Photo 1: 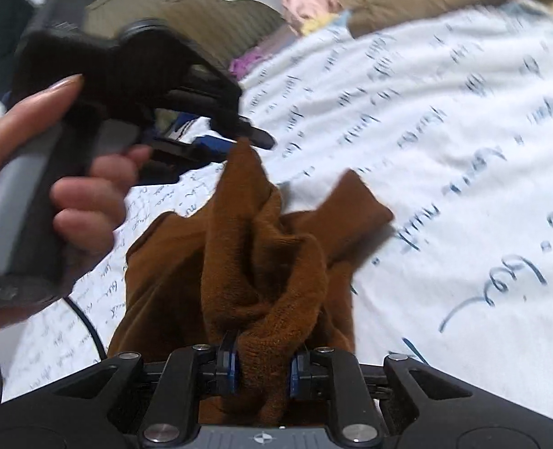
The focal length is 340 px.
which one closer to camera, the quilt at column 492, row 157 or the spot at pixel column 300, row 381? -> the spot at pixel column 300, row 381
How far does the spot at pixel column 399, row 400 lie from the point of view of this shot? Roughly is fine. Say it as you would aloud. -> seven centimetres
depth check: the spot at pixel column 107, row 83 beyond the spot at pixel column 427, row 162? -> no
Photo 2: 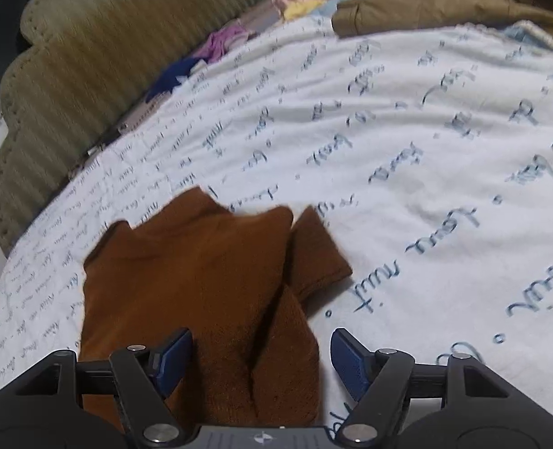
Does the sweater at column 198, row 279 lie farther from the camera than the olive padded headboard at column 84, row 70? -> no
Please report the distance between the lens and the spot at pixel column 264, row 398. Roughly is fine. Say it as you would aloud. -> thirteen centimetres
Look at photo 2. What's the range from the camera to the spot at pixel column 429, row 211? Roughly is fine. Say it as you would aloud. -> eighteen centimetres
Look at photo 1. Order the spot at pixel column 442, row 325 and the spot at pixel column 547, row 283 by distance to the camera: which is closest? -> the spot at pixel column 547, row 283
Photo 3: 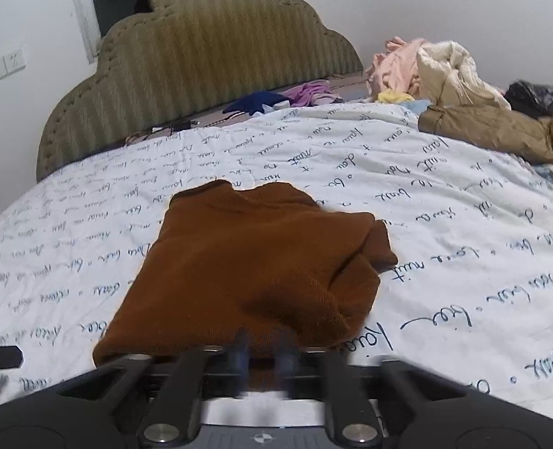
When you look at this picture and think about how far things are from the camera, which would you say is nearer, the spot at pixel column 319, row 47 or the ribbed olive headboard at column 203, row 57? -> the ribbed olive headboard at column 203, row 57
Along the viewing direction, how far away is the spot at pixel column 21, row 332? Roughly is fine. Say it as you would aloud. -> twenty-eight centimetres
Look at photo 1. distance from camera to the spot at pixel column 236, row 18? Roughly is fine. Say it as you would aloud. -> one hundred seventy-six centimetres
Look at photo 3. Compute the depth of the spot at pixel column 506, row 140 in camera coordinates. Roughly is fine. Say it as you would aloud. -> forty centimetres
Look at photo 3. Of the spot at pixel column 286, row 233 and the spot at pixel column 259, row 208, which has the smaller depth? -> the spot at pixel column 286, row 233
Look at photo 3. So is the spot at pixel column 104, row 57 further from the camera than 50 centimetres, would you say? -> yes
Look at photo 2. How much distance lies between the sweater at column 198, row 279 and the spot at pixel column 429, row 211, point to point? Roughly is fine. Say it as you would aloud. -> fourteen centimetres
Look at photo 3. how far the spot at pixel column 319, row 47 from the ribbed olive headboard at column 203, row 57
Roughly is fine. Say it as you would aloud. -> eighty-four centimetres
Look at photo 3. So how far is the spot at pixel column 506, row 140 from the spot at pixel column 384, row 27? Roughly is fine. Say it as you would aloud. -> one hundred ninety-nine centimetres
